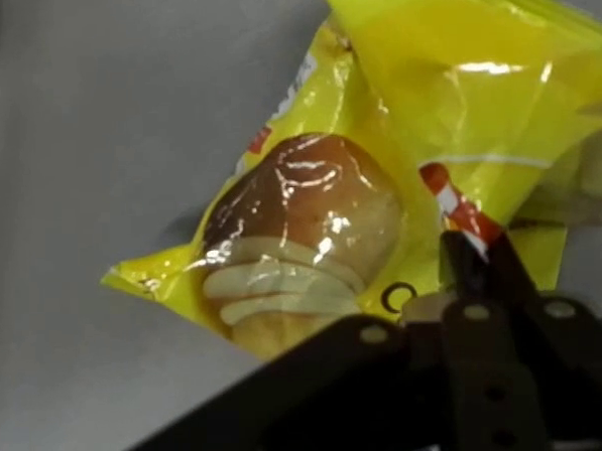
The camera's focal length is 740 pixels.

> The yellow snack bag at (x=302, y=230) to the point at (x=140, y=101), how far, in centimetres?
It's about 7.4 cm.
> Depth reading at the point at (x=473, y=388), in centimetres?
Estimated at 9.6 cm.
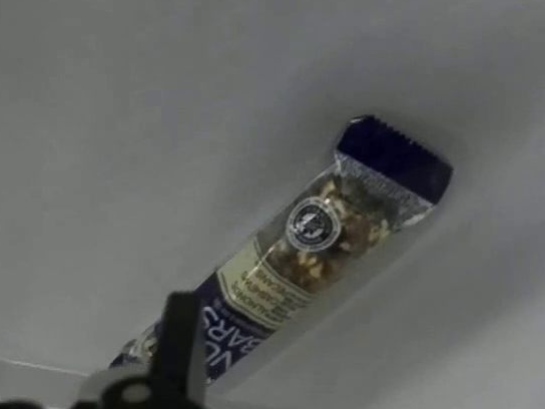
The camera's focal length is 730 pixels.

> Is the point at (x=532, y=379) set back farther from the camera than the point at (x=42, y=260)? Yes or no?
Yes
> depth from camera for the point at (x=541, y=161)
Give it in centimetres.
That's 26.5 cm.
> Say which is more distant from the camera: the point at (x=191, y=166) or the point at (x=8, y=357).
The point at (x=8, y=357) is farther.
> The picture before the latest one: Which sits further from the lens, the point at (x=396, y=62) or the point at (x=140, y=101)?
The point at (x=140, y=101) is further away.
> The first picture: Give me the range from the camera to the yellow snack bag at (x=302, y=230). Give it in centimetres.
Roughly 17.5 cm.
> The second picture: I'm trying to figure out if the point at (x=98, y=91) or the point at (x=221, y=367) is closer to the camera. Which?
It's the point at (x=98, y=91).
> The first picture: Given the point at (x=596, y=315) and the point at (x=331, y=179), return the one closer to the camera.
The point at (x=596, y=315) is closer.
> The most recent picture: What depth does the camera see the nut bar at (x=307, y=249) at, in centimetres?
Approximately 26.1 cm.
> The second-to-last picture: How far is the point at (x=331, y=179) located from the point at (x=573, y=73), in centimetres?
It's about 5.9 cm.
